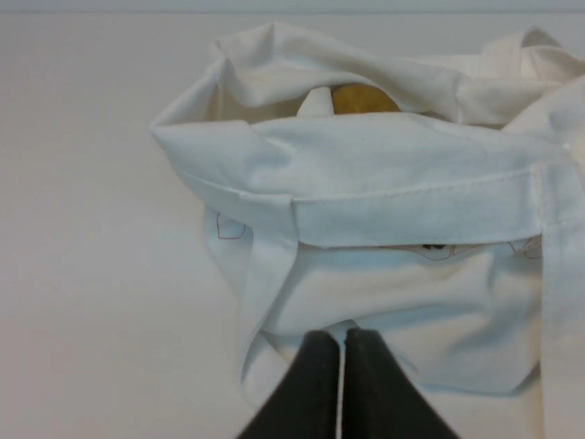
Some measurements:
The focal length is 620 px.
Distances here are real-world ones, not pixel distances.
| line length the point at (274, 232) to the point at (214, 305) | 2.2 inches |
| the point at (395, 330) ↔ the point at (575, 223) distance | 3.5 inches |
| relative depth the point at (214, 305) wrt the point at (466, 204) | 2.2 inches |
| depth at the point at (395, 330) | 11.0 inches |
